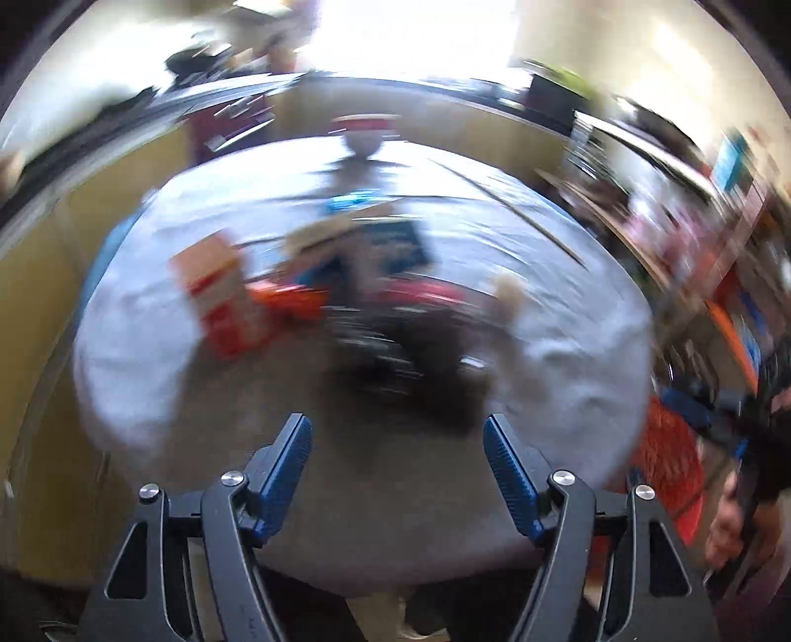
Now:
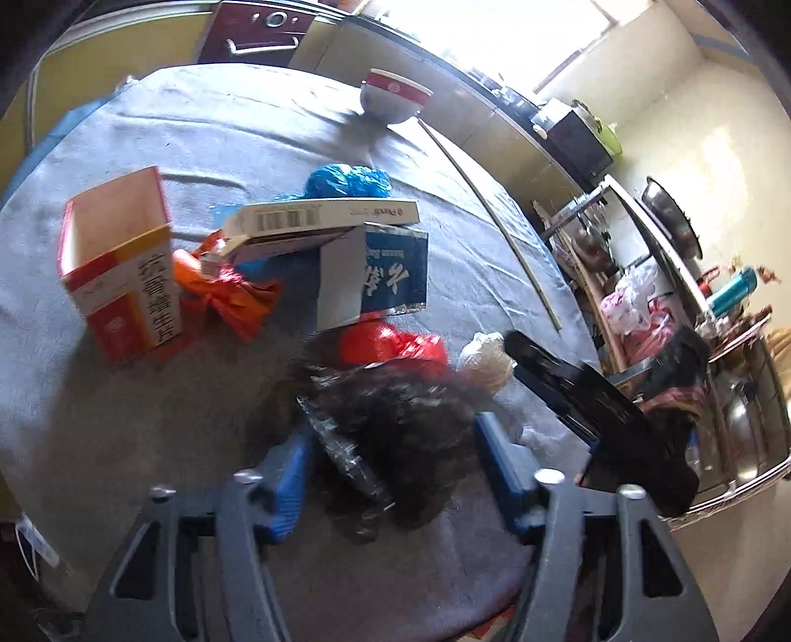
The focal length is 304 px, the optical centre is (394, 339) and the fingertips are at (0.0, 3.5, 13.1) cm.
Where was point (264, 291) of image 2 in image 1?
[321, 290]
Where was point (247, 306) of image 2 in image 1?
[312, 299]
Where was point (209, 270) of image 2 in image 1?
[278, 285]
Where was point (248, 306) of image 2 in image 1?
[313, 298]
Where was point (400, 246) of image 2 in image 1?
[394, 229]
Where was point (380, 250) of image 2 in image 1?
[379, 235]
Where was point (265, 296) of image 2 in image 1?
[322, 292]
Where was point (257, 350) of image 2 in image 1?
[326, 329]
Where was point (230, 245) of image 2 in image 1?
[286, 263]
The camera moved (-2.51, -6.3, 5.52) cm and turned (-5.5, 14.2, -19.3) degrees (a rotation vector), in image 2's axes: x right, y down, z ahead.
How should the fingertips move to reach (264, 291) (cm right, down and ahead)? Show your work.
Match in image 1: (321, 290)
Lens distortion: small
With the camera's turn undone = (321, 290) rotated by (5.5, -14.2, 19.3) degrees = (262, 216)
Disparity in y = 216 - 291 = -75 px
Pixels from centre = 216 - 339 = -123 px
Depth = (focal length * move down - pixels from centre * move ahead) / disparity = (304 * (-6.3) - (-123) * 5.52) / (-75) = (-1915.2 - (-678.96)) / (-75) = -1236.24 / (-75) = 16.5 cm
Right of the camera ~ -7.6 cm
Down from the camera ~ -2.8 cm
Offset = (right, down, depth) - fingertips = (-7.6, -2.8, 16.5) - (0.0, 3.5, 13.1) = (-7.6, -6.3, 3.4) cm
Is that point where the fingertips would close? no
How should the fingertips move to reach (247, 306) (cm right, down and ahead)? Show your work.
Match in image 1: (312, 299)
Lens distortion: small
With the camera's turn undone = (312, 299) rotated by (5.5, -14.2, 19.3) degrees = (248, 222)
Disparity in y = 222 - 306 = -84 px
Pixels from centre = 222 - 339 = -117 px
Depth = (focal length * move down - pixels from centre * move ahead) / disparity = (304 * (-6.3) - (-117) * 5.52) / (-84) = (-1915.2 - (-645.84)) / (-84) = -1269.36 / (-84) = 15.1 cm
Right of the camera ~ -8.0 cm
Down from the camera ~ -1.8 cm
Offset = (right, down, depth) - fingertips = (-8.0, -1.8, 15.1) - (0.0, 3.5, 13.1) = (-8.0, -5.3, 2.0) cm
Is that point where the fingertips would close? no
